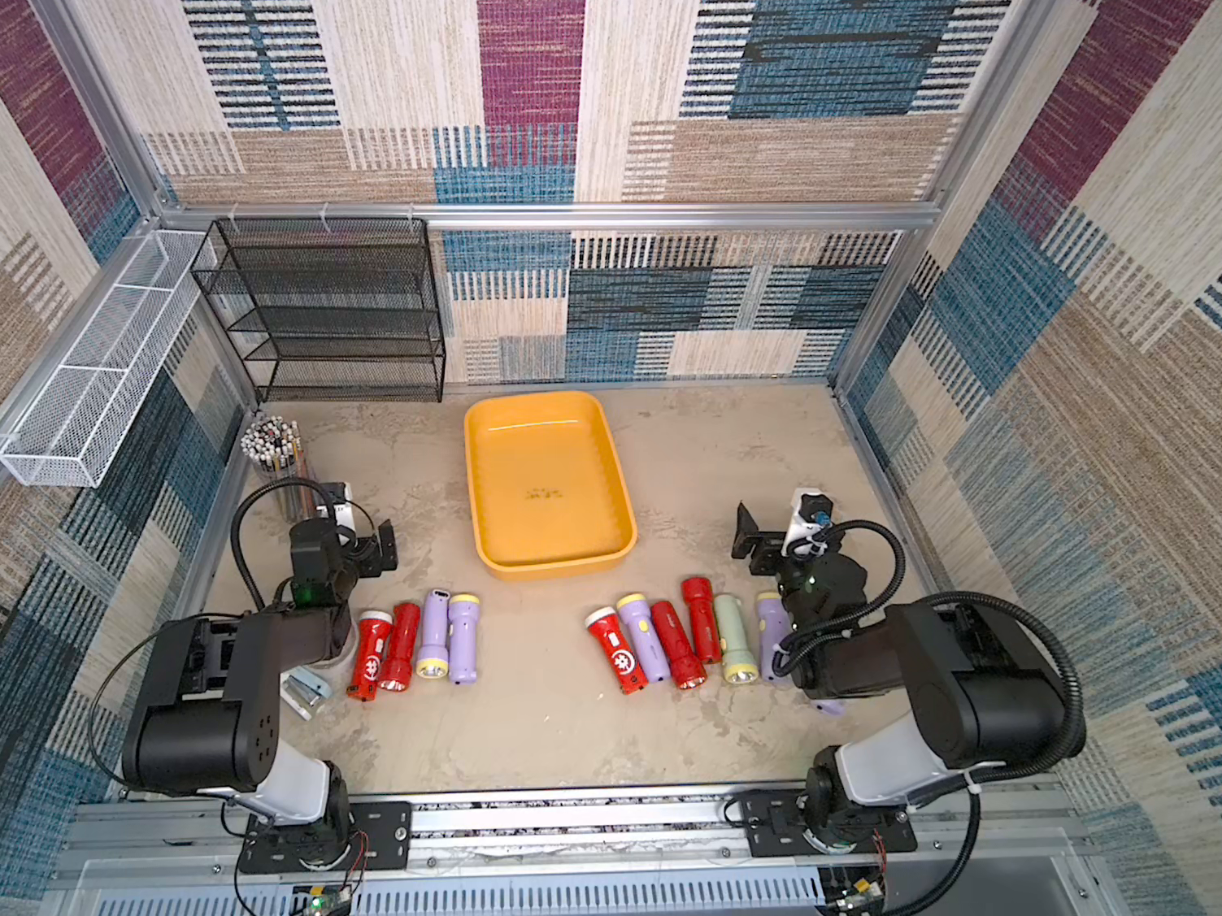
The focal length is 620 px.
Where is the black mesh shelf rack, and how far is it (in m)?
(319, 310), 1.117 m
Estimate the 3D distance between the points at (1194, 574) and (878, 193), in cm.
64.1
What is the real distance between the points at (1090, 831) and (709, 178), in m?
0.982
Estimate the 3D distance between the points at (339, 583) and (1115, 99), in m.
1.047
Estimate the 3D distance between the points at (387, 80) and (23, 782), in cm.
95.4
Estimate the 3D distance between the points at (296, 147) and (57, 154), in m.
0.286
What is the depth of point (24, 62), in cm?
71.2
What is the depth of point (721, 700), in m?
0.851
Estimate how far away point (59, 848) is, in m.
0.750
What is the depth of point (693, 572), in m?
0.977
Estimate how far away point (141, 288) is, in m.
0.873
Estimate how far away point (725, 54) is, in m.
0.799
